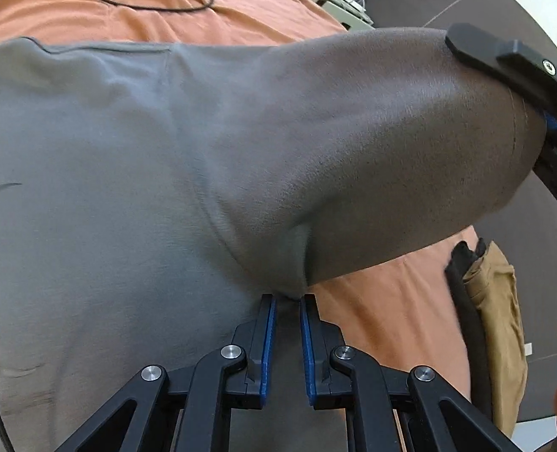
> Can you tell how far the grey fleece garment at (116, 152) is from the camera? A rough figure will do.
0.11 meters
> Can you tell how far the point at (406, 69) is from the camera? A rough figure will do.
0.07 meters
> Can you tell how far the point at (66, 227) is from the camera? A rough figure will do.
0.08 meters
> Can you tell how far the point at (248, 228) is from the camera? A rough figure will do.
0.11 meters
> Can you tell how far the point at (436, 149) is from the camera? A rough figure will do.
0.07 meters
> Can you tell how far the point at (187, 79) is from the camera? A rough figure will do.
0.14 meters
